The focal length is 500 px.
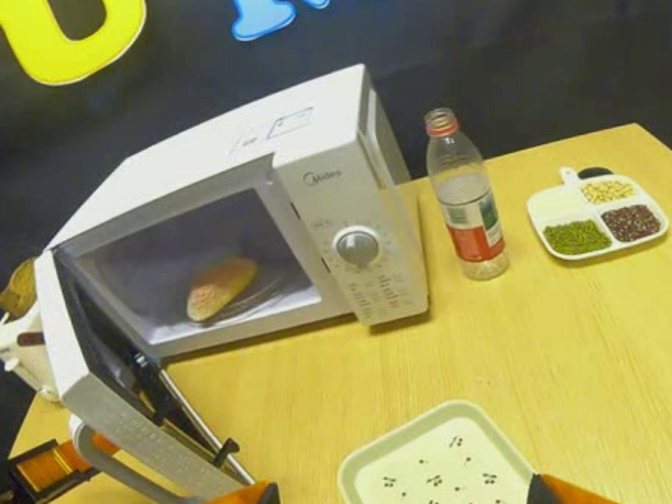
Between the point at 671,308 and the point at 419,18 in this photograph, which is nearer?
the point at 671,308

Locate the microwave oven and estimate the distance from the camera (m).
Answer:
[334, 187], 0.425 m

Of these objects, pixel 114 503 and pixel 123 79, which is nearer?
pixel 114 503

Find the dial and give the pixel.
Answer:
(357, 245)

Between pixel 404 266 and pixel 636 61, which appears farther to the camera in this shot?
pixel 636 61

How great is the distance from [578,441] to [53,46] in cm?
98.4

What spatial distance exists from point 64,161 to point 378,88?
59.7 centimetres

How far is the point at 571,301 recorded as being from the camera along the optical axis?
454 millimetres

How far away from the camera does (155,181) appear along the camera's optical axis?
1.755ft

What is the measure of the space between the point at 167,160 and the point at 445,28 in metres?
0.461

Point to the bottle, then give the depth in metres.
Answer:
(469,216), 0.486 metres

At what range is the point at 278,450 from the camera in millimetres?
451

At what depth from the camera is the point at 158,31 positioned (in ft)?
2.245

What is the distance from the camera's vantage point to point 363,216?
0.442m

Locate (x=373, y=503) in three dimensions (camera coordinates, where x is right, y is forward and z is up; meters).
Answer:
(0.027, 0.359, -0.239)

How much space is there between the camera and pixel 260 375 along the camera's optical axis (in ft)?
1.822

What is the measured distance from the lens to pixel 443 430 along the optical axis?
1.282 ft

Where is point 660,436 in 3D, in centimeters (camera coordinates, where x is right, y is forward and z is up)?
(25.2, 29.3, -16.2)

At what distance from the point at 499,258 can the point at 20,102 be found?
0.886 metres

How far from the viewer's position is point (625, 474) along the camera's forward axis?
11.14 inches
